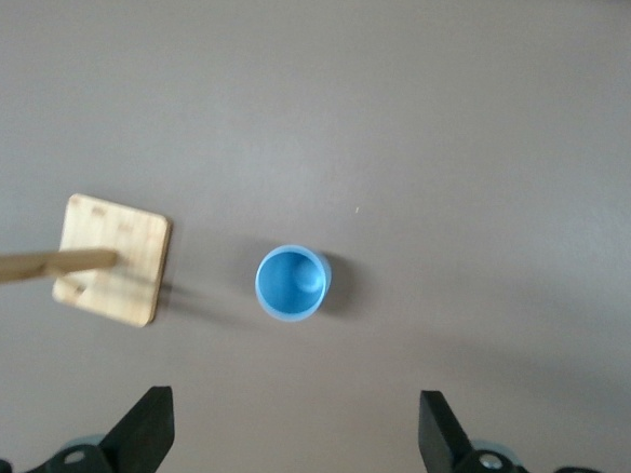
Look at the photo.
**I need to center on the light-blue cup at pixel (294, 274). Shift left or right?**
To reach the light-blue cup at pixel (294, 274), the hand has to go left.

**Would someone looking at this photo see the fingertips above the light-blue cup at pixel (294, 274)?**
No.

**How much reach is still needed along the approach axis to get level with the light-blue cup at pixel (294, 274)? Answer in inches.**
Moving straight along its axis, the tool tip reaches the level of the light-blue cup at pixel (294, 274) after 15.5 in.

